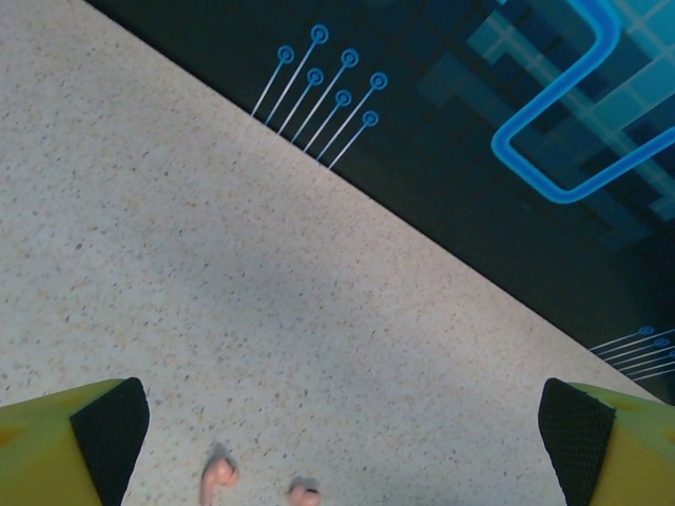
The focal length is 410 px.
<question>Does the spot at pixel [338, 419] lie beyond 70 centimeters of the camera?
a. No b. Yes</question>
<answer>a</answer>
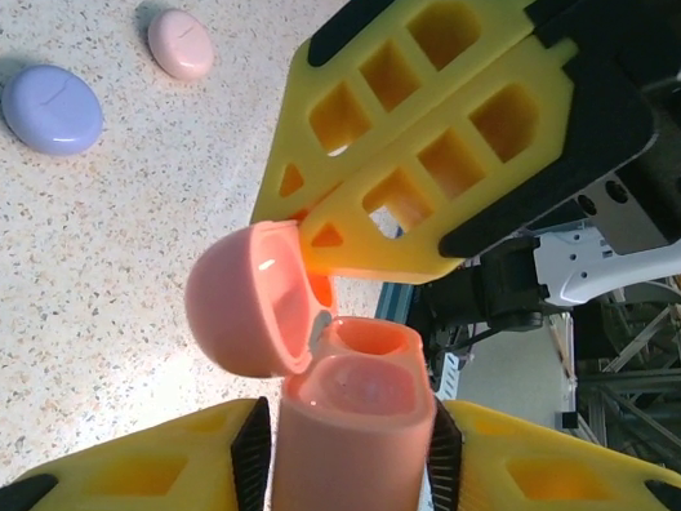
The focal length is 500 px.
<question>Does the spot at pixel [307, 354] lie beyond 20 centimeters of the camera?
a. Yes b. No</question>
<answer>b</answer>
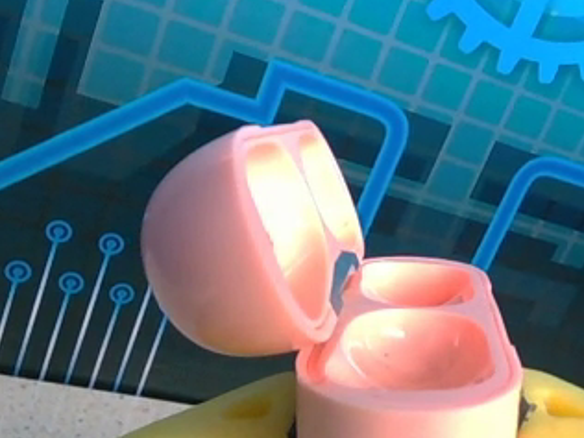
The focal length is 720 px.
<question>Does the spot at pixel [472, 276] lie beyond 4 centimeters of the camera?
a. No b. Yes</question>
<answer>b</answer>
